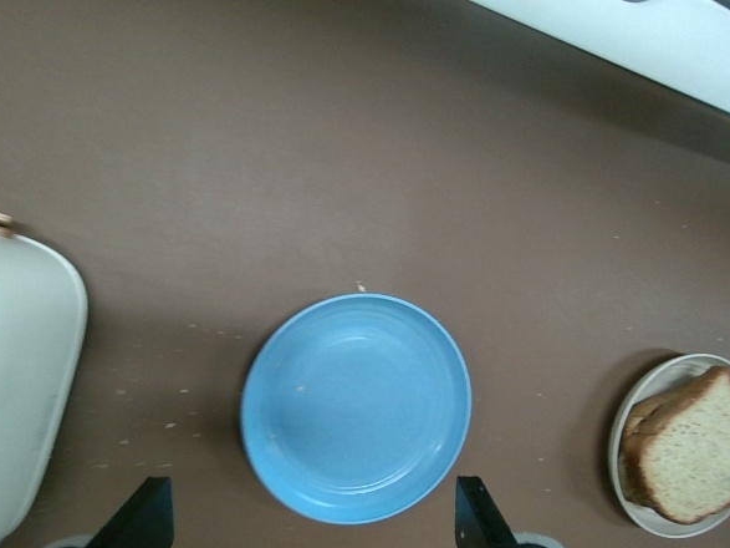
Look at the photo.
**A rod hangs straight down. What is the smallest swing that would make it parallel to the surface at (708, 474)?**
about 80°

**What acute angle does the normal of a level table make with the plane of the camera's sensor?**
about 73°

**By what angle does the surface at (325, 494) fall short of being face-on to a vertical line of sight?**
about 24°

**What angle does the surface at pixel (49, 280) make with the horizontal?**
about 89°

